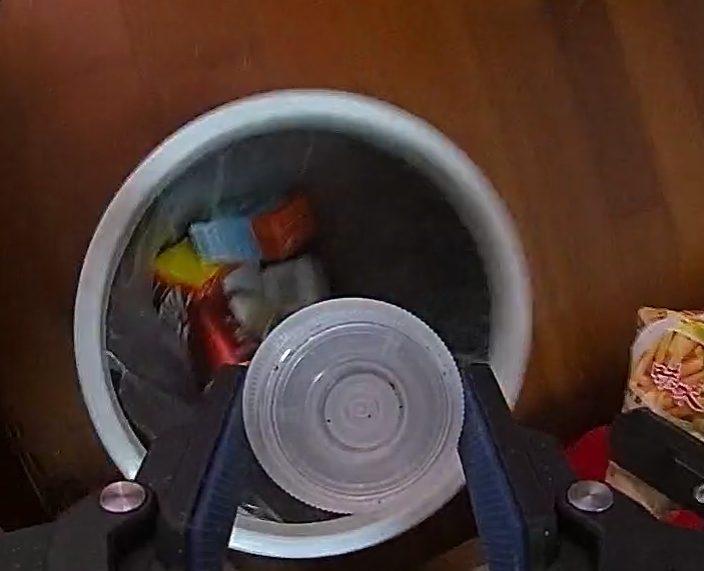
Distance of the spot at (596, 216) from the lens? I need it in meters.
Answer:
I'd estimate 0.714m.
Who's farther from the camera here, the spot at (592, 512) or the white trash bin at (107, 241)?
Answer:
The white trash bin at (107, 241) lies farther out.
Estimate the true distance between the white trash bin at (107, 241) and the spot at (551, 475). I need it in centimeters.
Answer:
Around 24.1cm, point to point.
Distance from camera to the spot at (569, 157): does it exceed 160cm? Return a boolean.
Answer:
False
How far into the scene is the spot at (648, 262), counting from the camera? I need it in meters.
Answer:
Approximately 0.749m.
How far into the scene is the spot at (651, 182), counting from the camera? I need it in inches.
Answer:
Depth: 29.5in.
